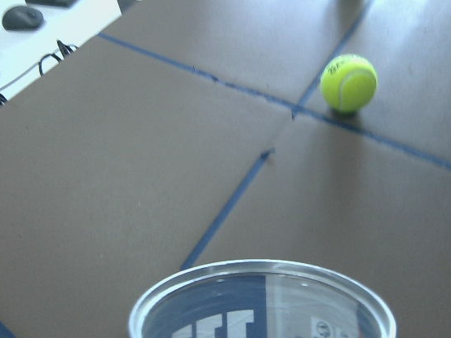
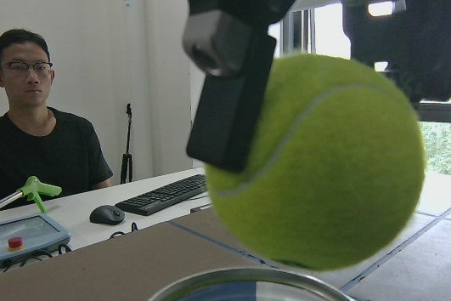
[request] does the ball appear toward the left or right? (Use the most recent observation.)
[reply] right
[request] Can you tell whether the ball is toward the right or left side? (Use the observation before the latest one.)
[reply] right
